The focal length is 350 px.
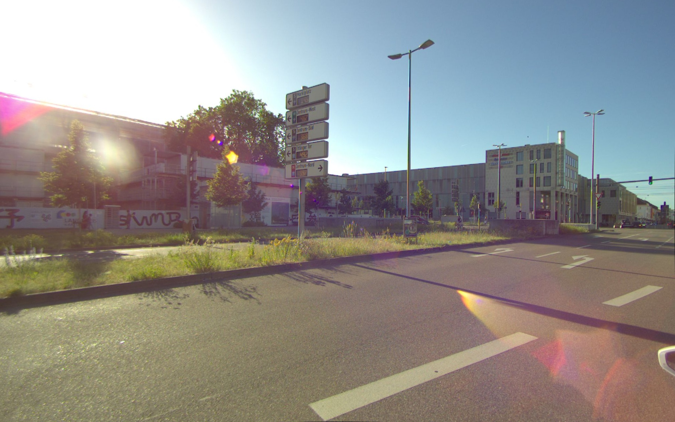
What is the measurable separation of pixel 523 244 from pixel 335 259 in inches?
417

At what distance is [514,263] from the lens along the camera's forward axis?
32.9 ft

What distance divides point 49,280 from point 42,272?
1.07 metres

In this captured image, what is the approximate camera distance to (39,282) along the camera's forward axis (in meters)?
5.76

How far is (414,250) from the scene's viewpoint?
1214cm

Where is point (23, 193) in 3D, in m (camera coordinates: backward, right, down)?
(-39.84, -36.50, -2.22)

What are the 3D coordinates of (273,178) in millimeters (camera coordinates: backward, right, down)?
(-52276, -10010, -5165)

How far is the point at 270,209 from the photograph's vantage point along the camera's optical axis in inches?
1964

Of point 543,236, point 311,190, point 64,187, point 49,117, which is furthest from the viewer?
point 49,117

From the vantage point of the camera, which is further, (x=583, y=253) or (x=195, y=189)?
(x=195, y=189)

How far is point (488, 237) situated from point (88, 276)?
16298 mm

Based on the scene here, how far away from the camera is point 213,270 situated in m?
7.26

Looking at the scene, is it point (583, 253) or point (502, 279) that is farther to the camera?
point (583, 253)

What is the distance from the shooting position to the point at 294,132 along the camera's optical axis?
37.3ft

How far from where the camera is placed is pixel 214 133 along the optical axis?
60534mm

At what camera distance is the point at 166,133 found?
6658 cm

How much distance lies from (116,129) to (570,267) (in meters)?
81.8

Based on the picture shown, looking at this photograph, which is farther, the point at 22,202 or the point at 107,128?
the point at 107,128

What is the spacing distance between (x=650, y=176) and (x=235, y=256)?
45854 millimetres

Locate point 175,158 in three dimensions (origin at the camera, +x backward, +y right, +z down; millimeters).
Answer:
(-43856, -20872, -6738)

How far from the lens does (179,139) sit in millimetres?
67498

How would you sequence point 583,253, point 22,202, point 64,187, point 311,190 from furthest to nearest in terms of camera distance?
point 22,202 > point 311,190 > point 64,187 > point 583,253

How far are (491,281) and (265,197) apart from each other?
4418cm
